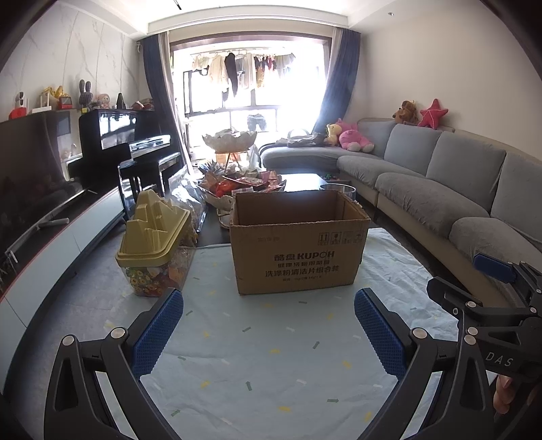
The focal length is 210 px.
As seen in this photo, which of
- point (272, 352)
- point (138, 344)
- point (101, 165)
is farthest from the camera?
point (101, 165)

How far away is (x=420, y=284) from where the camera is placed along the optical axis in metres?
0.36

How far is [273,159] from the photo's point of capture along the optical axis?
1.96m

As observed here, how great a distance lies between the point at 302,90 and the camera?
3.08m

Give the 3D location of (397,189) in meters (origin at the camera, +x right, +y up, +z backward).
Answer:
(0.776, 0.245, -1.069)

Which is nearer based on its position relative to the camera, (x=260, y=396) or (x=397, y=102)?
(x=260, y=396)

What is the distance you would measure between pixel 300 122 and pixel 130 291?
163.20 inches

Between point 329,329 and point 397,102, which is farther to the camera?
point 397,102

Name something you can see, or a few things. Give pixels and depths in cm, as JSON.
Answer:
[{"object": "pale blue cloth", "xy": [257, 352], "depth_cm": 27.2}, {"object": "yellow lid", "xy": [152, 244], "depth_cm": 33.0}, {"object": "open brown cardboard box", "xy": [298, 250], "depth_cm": 33.3}]

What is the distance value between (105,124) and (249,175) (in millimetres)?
1595

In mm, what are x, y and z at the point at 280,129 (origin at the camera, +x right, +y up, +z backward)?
(251, 2083, -3949)

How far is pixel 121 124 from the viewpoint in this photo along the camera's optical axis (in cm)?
147.3

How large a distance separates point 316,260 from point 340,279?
7.8cm

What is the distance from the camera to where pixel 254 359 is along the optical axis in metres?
0.26

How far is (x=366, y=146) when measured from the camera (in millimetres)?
2051

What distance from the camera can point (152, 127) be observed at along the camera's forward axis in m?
2.22

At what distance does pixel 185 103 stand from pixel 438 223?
14.583 feet

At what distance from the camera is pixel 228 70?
250.0cm
